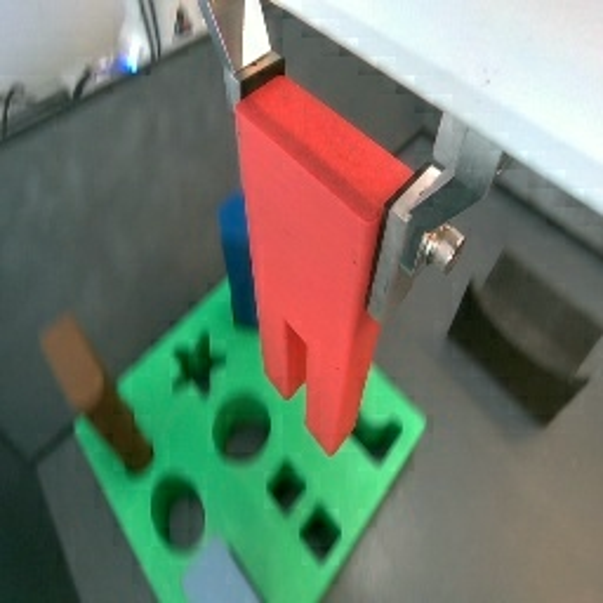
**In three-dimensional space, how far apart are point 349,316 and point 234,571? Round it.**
7 inches

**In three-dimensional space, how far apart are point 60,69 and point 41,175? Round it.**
22 inches

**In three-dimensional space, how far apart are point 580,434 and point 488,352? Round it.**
4 inches

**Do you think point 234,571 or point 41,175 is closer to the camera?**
Point 234,571

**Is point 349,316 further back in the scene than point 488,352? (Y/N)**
N

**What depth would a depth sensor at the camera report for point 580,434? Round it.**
15 inches

